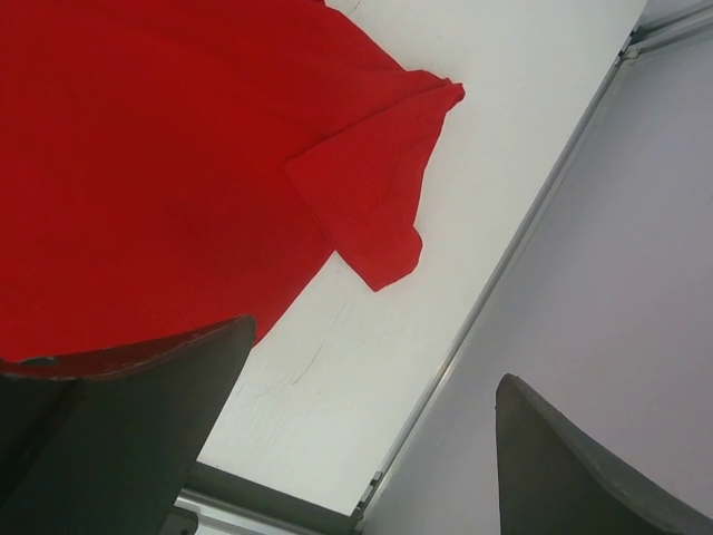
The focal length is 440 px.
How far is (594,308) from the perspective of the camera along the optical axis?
40.8 centimetres

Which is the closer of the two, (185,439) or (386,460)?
(185,439)

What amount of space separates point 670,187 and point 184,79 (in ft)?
1.391

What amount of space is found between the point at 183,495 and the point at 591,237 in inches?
18.45

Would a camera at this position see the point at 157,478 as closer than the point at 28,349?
Yes

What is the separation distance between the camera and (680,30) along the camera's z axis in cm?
41.6

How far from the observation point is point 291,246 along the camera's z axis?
405 millimetres

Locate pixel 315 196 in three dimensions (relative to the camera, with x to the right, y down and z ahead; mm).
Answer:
(-38, -69, 392)

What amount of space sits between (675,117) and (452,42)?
8.99 inches

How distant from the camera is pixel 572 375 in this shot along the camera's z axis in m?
0.407

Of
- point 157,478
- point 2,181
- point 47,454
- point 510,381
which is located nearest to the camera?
point 47,454

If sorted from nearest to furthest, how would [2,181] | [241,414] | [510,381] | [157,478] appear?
[157,478]
[510,381]
[2,181]
[241,414]

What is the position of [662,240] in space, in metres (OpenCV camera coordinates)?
(0.263, -0.029, 0.372)

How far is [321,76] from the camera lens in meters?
0.375

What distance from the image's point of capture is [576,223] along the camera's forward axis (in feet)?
1.482

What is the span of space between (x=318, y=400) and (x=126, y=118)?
0.316 meters

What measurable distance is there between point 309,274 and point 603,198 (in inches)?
11.94

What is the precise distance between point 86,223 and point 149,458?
31.6 centimetres

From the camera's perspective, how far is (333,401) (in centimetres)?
46.7

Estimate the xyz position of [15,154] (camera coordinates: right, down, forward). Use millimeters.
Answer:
(-256, -89, 321)

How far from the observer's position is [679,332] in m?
0.340

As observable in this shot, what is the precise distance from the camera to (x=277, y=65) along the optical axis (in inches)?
14.31

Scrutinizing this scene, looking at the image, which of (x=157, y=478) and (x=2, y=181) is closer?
(x=157, y=478)
